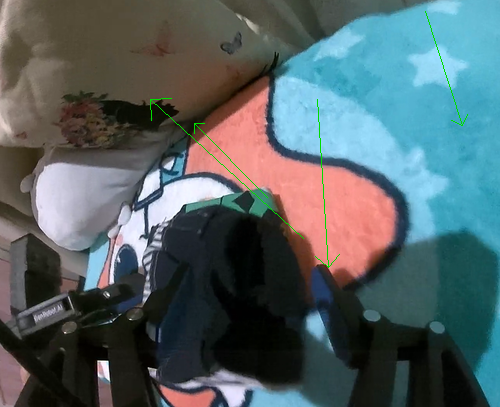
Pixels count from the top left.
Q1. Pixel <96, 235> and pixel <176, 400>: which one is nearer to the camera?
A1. pixel <176, 400>

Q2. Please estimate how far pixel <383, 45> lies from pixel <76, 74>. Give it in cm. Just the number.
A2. 28.8

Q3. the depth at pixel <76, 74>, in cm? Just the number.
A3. 15.3

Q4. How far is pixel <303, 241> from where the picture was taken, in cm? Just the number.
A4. 16.7

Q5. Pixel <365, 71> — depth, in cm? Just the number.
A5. 16.8

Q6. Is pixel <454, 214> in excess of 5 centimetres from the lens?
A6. yes

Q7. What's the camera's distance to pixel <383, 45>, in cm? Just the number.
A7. 16.1

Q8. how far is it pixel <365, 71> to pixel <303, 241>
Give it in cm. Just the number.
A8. 15.7

